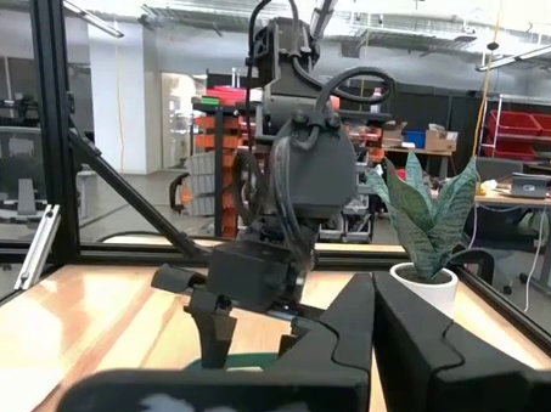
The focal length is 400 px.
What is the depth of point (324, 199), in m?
0.278
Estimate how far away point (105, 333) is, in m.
0.481
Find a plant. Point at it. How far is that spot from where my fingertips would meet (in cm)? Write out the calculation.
Where the fingertips would meet: pixel (369, 287), depth ~ 10.9 cm
Plant: pixel (428, 220), depth ~ 49.5 cm
Ahead = object depth - fingertip depth = 49.5 - 10.9 = 38.6 cm
Right of the fingertips ~ 11.2 cm
Down from the fingertips ~ -1.8 cm
Distance = sqrt(ahead**2 + right**2 + down**2) = sqrt(38.6**2 + 11.2**2 + (-1.8)**2) = 40.2 cm
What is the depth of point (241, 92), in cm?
257.5
